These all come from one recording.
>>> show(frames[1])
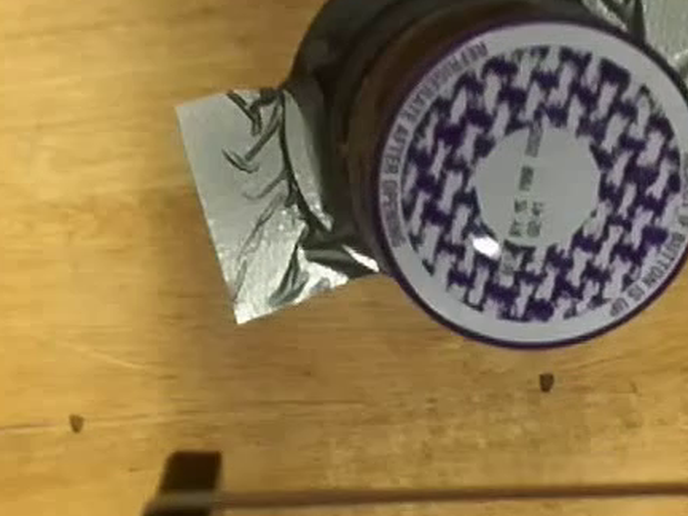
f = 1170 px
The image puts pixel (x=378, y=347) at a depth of 372 mm.
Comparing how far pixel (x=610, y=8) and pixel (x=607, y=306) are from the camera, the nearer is pixel (x=607, y=306).
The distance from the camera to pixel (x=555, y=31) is 228 mm.
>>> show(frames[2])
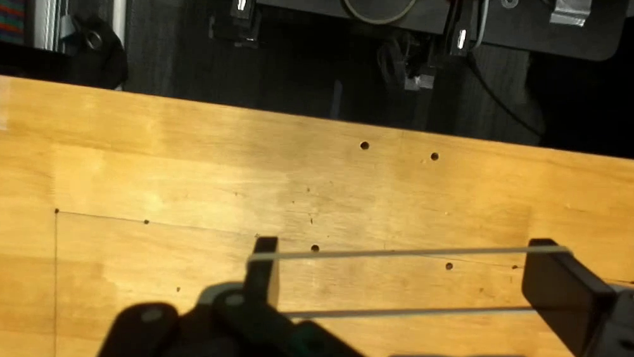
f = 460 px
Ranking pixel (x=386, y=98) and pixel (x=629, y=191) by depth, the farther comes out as pixel (x=386, y=98).
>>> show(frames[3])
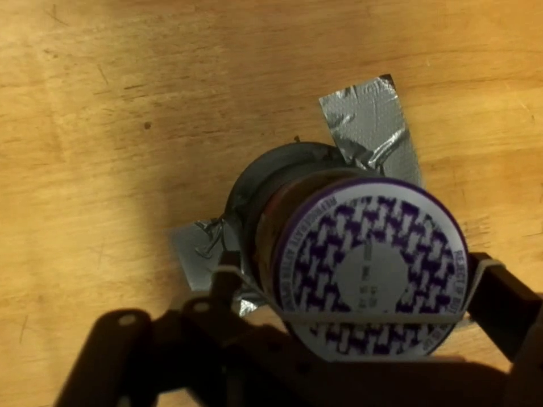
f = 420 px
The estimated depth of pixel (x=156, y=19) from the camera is 246 mm.
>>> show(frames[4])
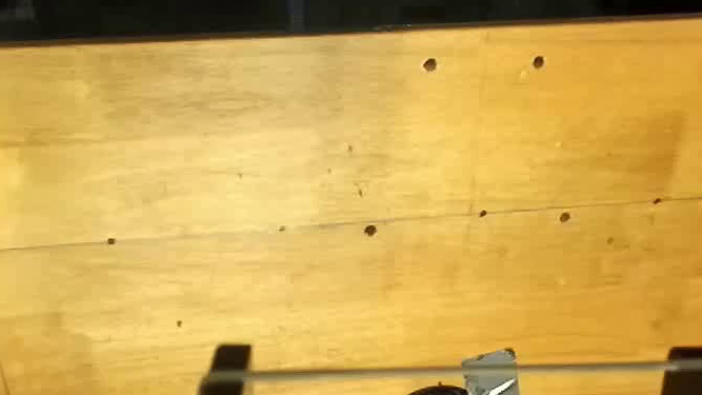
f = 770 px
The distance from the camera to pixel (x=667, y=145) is 630 mm.
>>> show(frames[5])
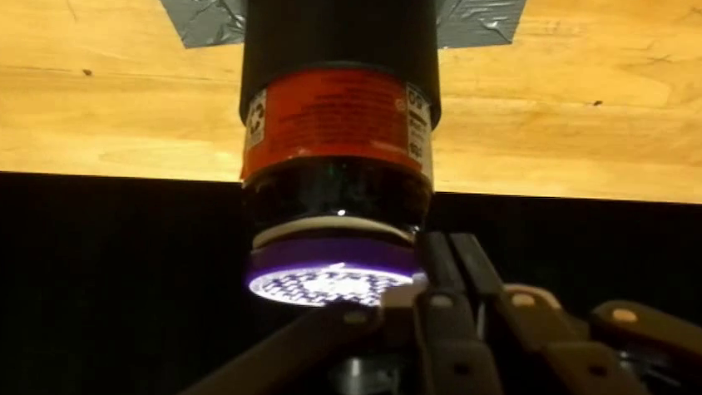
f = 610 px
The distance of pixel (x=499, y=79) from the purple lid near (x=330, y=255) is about 203 mm.
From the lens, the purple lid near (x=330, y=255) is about 189 mm away.
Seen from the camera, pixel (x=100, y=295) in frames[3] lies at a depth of 262 mm.
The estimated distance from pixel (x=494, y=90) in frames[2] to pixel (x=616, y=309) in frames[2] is 1398 mm.
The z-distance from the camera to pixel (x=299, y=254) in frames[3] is 137 mm.
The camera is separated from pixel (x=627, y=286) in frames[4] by 679 mm.
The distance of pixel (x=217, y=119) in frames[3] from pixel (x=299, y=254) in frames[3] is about 143 mm.
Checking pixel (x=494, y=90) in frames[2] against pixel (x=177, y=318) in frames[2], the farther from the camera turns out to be pixel (x=494, y=90) in frames[2].
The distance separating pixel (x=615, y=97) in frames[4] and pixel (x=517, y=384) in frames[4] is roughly 262 mm.
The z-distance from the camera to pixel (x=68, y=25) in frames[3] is 243 mm.
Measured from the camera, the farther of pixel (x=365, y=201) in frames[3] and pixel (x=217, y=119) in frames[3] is pixel (x=217, y=119) in frames[3].
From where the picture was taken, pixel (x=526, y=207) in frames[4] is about 631 mm away.
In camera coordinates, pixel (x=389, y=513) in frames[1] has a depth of 387 mm.
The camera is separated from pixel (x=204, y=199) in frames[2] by 544 mm.
